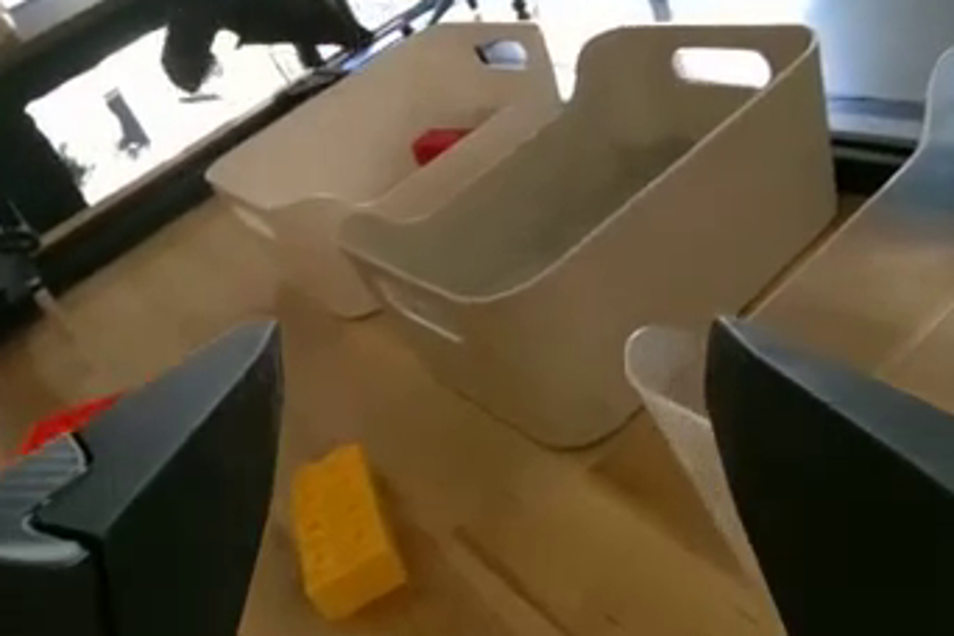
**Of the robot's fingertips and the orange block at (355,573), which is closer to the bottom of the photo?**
the orange block at (355,573)

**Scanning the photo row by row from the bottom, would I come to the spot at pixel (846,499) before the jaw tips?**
yes

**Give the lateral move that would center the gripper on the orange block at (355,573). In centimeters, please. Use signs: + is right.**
-3.3

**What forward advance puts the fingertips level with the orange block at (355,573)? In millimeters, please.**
152

